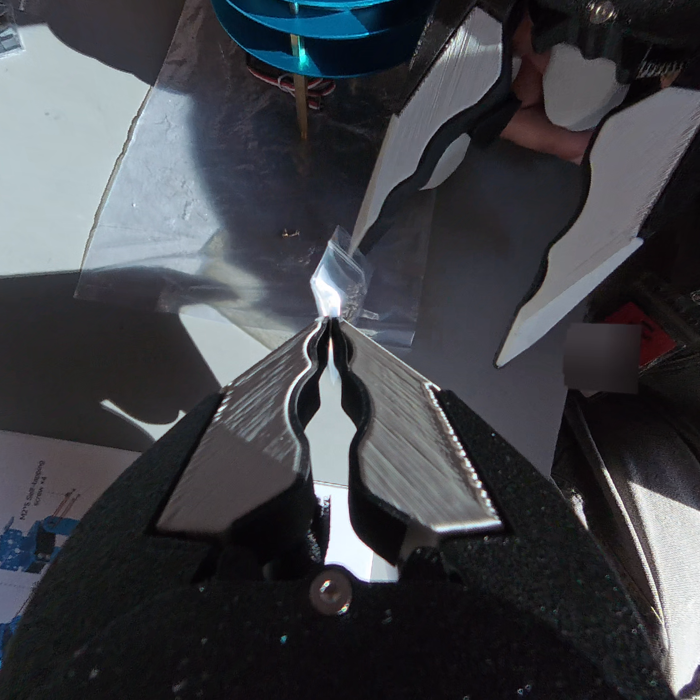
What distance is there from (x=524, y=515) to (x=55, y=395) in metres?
0.20

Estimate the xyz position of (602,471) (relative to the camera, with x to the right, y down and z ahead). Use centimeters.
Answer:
(20.0, 9.7, 29.9)

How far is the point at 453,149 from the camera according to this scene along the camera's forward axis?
174 millimetres

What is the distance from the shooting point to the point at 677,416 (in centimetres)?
33.8

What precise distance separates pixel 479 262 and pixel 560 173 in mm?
77

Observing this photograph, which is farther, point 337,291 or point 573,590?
point 337,291

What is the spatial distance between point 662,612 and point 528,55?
0.35m

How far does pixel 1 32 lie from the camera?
219 millimetres

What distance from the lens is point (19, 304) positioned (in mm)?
181

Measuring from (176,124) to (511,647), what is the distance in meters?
0.27

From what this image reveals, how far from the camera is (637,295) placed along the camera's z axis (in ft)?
1.12

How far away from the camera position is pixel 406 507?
0.07 m

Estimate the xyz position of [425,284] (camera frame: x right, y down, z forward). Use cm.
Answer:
(3.9, -3.5, 19.7)

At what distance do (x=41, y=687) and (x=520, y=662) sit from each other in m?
0.06

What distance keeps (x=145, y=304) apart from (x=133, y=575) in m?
0.16

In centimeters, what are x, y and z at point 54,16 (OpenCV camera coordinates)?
(-18.6, -21.0, 22.6)

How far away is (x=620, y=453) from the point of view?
32.2cm

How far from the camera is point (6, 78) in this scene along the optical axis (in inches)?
8.38

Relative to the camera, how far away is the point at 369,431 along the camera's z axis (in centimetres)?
8.3
